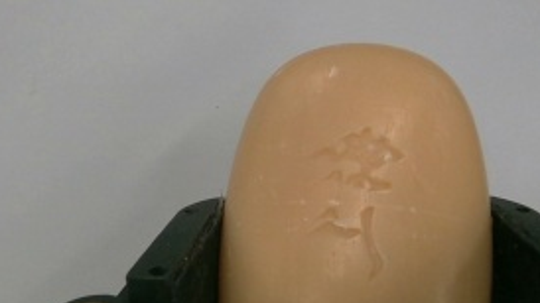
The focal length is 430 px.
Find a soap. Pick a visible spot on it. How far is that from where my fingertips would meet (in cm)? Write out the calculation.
Where the fingertips would meet: at (342, 231), depth ≈ 11.4 cm
Soap: at (355, 274), depth ≈ 7.4 cm
Forward = object depth - fingertip depth = 7.4 - 11.4 = -4.0 cm
Right of the fingertips ≈ -0.1 cm
Down from the fingertips ≈ 0.5 cm
Straight-line distance = √(forward² + right² + down²) = √((-4.0)² + (-0.1)² + 0.5²) = 4.0 cm
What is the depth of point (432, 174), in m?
0.081
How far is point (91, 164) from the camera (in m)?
0.171
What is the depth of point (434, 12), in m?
0.206
